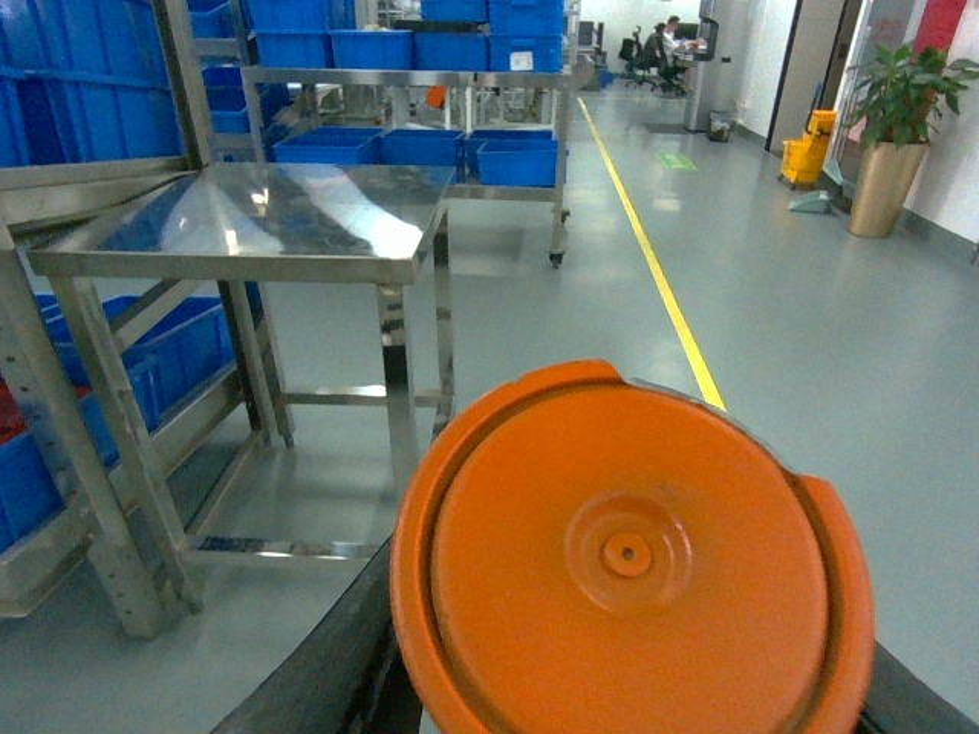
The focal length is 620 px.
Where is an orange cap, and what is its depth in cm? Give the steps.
Pixel: (614, 566)
Edge pixels: (393, 548), (858, 548)
Size in pixels = 858 - 393 = 465 px
Actual size: about 5.1 cm
Depth = focal length * actual size / size in pixels = 620 * 5.1 / 465 = 6.8 cm
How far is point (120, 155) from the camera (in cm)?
118.0
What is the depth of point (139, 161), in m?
1.208
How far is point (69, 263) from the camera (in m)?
0.861
